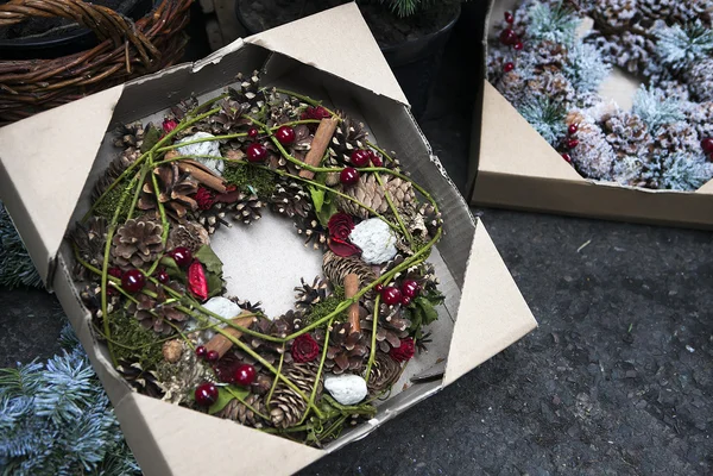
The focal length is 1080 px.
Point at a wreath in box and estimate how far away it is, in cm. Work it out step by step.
Pixel: (233, 332)
Edges: (101, 179), (422, 346)
Span in the image = sqrt((422 - 101)**2 + (346 - 179)**2) = 362 px
Physical span ~ 29.5 cm
Depth = focal length * physical span / span in the image = 1080 * 29.5 / 362 = 88.0 cm
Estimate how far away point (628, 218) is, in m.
1.152
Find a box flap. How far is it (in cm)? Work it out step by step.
Pixel: (483, 309)
Edges: (473, 368), (481, 221)
Span in the image = sqrt((481 - 473)**2 + (368 - 221)**2) = 147 px
Physical span ~ 11.8 cm
Depth = focal length * physical span / span in the image = 1080 * 11.8 / 147 = 86.7 cm
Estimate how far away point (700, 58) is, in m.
1.177
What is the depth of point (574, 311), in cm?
111.6
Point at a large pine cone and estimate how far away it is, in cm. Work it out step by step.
Pixel: (374, 194)
Edges: (336, 202), (412, 188)
Span in the image = sqrt((412 - 336)**2 + (202 - 188)**2) = 77 px
Physical span ~ 6.7 cm
Depth = focal length * physical span / span in the image = 1080 * 6.7 / 77 = 94.0 cm
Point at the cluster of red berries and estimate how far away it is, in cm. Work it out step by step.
Pixel: (510, 41)
Edges: (510, 12), (511, 70)
Span in the image = sqrt((511 - 510)**2 + (70 - 12)**2) = 58 px
Physical span ~ 6.3 cm
Depth = focal length * physical span / span in the image = 1080 * 6.3 / 58 = 117.3 cm
